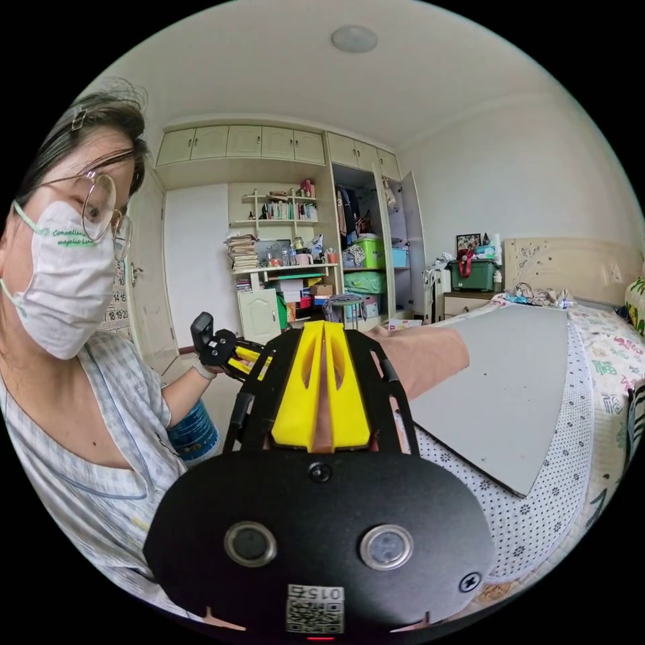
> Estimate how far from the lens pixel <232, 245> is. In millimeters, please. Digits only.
1649
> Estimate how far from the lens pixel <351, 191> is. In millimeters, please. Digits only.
2223
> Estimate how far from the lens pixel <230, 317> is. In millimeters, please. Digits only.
2250
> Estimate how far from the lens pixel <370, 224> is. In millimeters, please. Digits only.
2406
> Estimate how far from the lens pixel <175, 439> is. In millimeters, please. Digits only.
582
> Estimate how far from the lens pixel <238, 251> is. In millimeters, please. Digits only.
1685
